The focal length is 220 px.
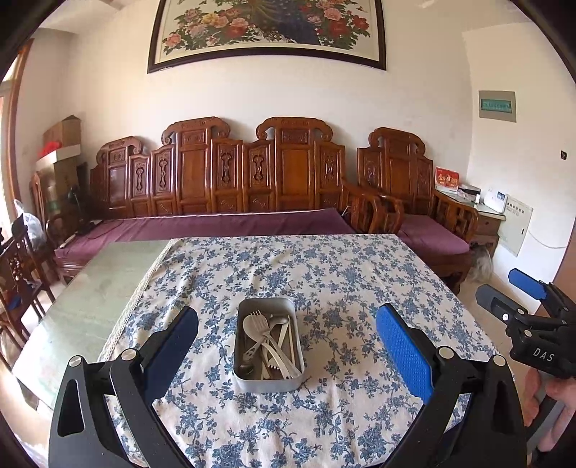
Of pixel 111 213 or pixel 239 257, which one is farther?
pixel 111 213

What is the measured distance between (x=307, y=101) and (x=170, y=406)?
66.62 inches

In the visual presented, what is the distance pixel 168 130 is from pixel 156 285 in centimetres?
125.8

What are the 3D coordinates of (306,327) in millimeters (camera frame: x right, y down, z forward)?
(44, 189, 486)

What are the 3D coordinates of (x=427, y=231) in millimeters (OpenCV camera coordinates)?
(899, -88, 1222)

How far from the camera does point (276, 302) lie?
49.7 centimetres

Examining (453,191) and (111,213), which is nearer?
(111,213)

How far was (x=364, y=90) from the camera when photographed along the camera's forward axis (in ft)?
4.174

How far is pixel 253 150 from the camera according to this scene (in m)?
1.392

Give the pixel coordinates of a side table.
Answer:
(486, 212)

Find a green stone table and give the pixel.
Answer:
(94,288)

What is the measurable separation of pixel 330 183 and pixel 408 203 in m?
0.655

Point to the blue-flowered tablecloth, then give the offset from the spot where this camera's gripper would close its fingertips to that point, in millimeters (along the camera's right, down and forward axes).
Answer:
(324,274), offset (114, 55, 541)

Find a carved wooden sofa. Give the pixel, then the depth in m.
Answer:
[252, 180], 1.439 m

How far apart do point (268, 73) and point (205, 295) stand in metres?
1.473

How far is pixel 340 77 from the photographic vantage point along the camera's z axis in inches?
48.37

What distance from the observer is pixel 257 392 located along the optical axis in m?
0.331

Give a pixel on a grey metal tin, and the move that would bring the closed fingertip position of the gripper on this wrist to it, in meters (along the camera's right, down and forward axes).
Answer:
(268, 382), offset (-0.031, 0.191, 0.181)

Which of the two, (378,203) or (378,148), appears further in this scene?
(378,148)

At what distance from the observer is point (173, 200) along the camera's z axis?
4.670ft

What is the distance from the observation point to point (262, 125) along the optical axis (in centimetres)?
133.1

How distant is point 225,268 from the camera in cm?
68.6
